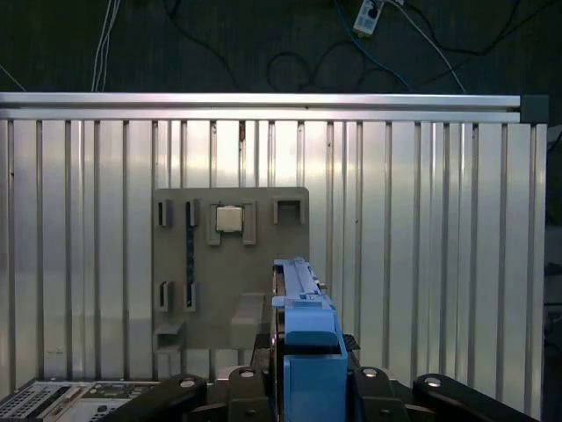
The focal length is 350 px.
distance from camera to the spot at pixel (x=296, y=397) (millimeters): 114
depth at the spot at pixel (x=377, y=228) (millimeters): 478
distance between the spot at pixel (x=377, y=228) and the slatted table at (x=421, y=246) (millimeters): 67
depth difference (the spot at pixel (x=102, y=76) farther than the slatted table at (x=421, y=246)) (millimeters): 837
the spot at pixel (x=264, y=277) range from camera (millimeters): 469
the spot at pixel (x=506, y=123) camera distance (millimeters): 476
depth of the spot at pixel (x=123, y=289) (millimeters): 478
the spot at pixel (x=356, y=207) z-depth (millimeters): 480
